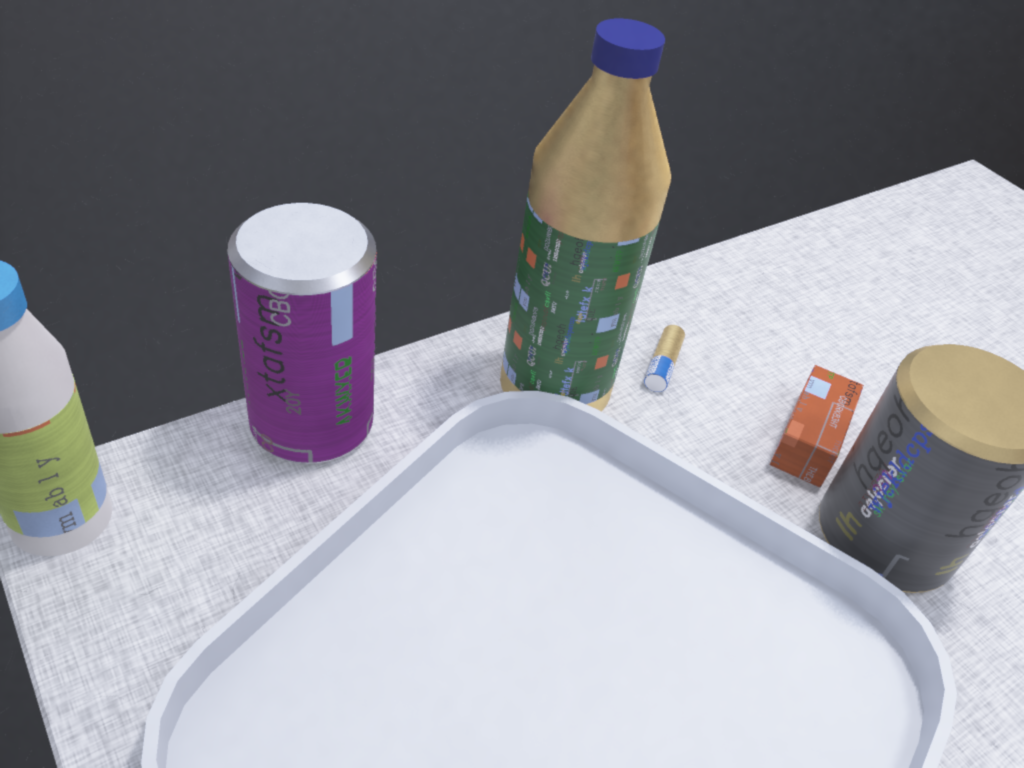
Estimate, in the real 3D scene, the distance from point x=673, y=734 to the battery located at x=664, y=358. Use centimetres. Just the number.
22.8
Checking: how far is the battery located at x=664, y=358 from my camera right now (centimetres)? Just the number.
54.8
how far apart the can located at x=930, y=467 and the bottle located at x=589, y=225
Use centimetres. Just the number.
18.7
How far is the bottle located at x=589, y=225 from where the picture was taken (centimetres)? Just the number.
42.4
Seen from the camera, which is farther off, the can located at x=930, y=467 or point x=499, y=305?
point x=499, y=305
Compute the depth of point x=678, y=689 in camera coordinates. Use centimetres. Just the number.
40.9
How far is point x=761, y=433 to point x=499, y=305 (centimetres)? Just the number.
155.7
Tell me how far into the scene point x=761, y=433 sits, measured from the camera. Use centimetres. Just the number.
53.3
